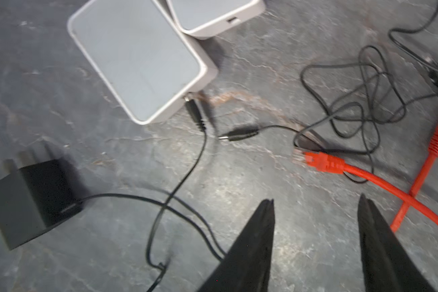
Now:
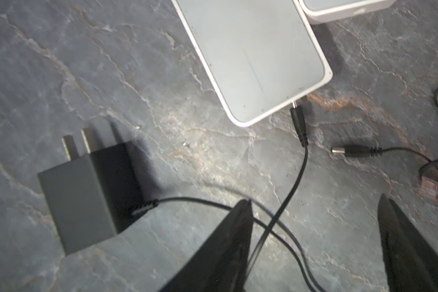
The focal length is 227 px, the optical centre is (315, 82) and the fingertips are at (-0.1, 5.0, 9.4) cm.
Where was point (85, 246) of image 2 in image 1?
[24, 242]
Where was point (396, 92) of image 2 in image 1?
[268, 81]
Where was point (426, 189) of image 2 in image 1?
[295, 156]
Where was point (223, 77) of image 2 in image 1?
[123, 90]
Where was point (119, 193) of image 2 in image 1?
[50, 198]
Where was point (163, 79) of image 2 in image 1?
[81, 104]
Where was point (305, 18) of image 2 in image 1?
[182, 34]
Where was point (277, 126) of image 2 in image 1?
[175, 126]
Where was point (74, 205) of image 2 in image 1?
[12, 211]
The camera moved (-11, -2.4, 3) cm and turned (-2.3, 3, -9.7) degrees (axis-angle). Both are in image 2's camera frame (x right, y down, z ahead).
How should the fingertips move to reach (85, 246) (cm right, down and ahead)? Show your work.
In image 1: (24, 242)
Lens distortion: small
Without the rotation = (24, 242) rotated by (2.3, -3, 9.7) degrees = (-26, 186)
Parallax in x = -26 - 85 = -111 px
Pixels from centre = -26 - 315 = -341 px
Depth = (focal length * move right - pixels from centre * move ahead) / parallax = (227 * (-11) - (-341) * 3) / (-111) = (-2497 - (-1023)) / (-111) = -1474 / (-111) = 13.3 cm
Right of the camera ≈ -13.5 cm
Down from the camera ≈ 9.0 cm
Offset = (right, down, depth) - fingertips = (-13.5, 9.0, 13.3) - (-0.1, 5.0, 9.4) = (-13.4, 4.0, 3.9) cm
Between the fingers? no
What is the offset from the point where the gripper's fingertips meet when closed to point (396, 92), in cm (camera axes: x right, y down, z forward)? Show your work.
In image 1: (268, 81)
Lens distortion: small
Without the rotation = (268, 81) rotated by (2.3, -3, 9.7) degrees = (257, 63)
Parallax in x = 257 - 396 = -139 px
Pixels from centre = 257 - 315 = -58 px
Depth = (focal length * move right - pixels from centre * move ahead) / parallax = (227 * (-11) - (-58) * 3) / (-139) = (-2497 - (-174)) / (-139) = -2323 / (-139) = 16.7 cm
Right of the camera = (x - centre x) * depth / focal length = (396 - 315) * 16.7 / 227 = 6.0 cm
Down from the camera = (y - centre y) * depth / focal length = (92 - 82) * 16.7 / 227 = 0.7 cm
Offset = (right, down, depth) - fingertips = (6.0, 0.7, 16.7) - (-0.1, 5.0, 9.4) = (6.1, -4.3, 7.3) cm
Between the fingers? no
